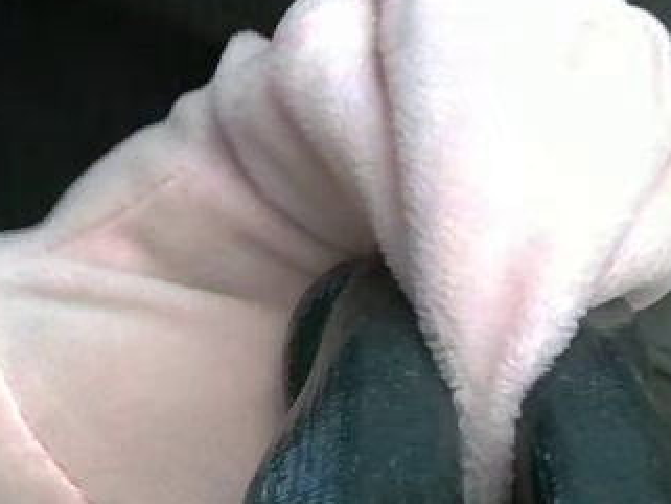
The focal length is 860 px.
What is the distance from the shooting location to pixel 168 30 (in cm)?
16.2

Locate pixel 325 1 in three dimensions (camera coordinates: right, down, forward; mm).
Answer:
(-1, -28, 92)

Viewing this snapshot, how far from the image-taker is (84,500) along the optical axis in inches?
3.99

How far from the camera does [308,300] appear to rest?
3.85 inches

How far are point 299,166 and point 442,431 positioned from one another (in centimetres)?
4.4

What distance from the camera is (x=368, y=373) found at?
0.06 meters

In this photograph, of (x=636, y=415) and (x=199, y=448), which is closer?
(x=636, y=415)

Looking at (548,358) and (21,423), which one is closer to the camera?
(548,358)

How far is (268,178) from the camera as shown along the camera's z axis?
102 mm

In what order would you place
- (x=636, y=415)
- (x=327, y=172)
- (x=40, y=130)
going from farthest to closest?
1. (x=40, y=130)
2. (x=327, y=172)
3. (x=636, y=415)

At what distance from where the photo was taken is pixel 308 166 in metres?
0.09

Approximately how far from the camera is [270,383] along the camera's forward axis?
106 millimetres

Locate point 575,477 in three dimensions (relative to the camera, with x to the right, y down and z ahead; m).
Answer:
(0.017, 0.016, 0.058)

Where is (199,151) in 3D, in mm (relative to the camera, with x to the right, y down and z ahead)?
(-18, -13, 111)

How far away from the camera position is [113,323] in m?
0.11

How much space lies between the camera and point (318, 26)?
8.9 centimetres

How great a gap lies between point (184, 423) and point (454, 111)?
0.05m

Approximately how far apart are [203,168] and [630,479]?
70 mm

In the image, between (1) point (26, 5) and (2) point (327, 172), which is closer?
(2) point (327, 172)

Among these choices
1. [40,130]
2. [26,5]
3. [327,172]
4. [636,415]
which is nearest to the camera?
[636,415]

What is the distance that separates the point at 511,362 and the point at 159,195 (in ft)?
0.21

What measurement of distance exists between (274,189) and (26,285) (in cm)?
3.7
